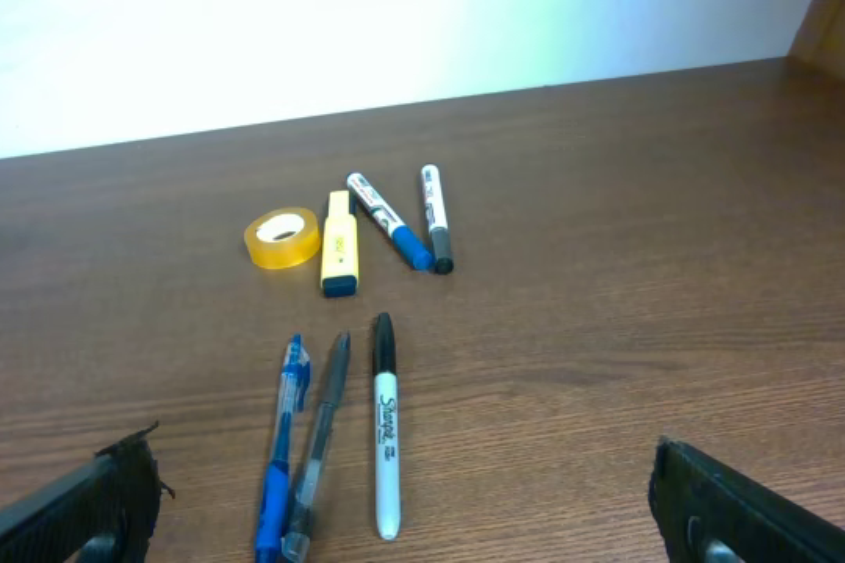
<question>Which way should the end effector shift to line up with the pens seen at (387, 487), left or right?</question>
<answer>Left.</answer>
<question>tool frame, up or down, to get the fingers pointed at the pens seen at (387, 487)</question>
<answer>Down.</answer>
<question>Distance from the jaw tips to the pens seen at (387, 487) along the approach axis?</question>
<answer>103 mm.</answer>
